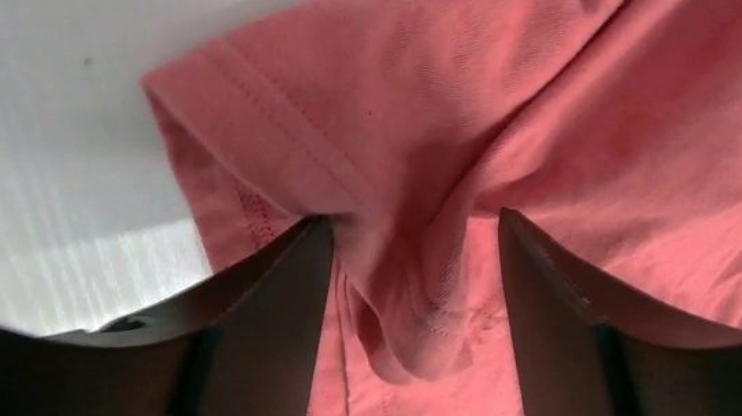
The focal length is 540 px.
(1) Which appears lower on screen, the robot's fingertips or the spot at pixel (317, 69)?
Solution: the robot's fingertips
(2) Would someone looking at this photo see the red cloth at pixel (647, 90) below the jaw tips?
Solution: no
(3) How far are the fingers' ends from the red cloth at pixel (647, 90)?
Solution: 9 cm
